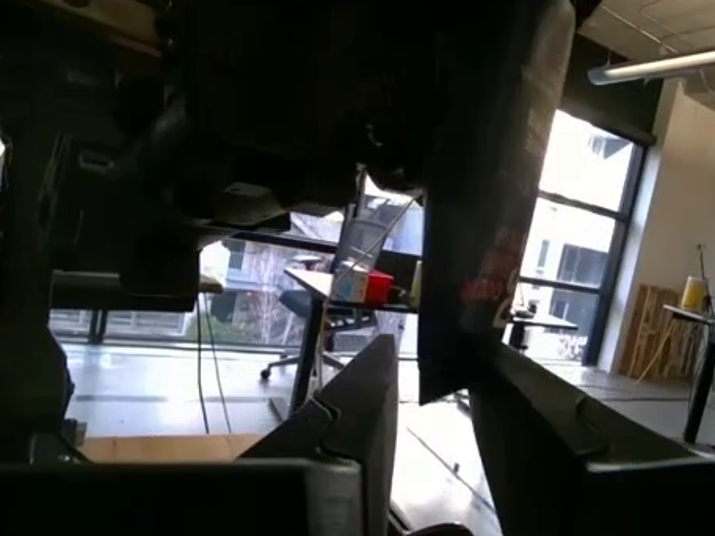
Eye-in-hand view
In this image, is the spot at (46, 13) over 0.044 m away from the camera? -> Yes
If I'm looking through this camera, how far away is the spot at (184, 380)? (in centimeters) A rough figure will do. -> 314 cm
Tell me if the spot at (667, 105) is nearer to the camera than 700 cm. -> Yes
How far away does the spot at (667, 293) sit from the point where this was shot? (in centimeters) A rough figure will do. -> 479 cm
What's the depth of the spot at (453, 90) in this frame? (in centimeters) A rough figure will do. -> 11 cm
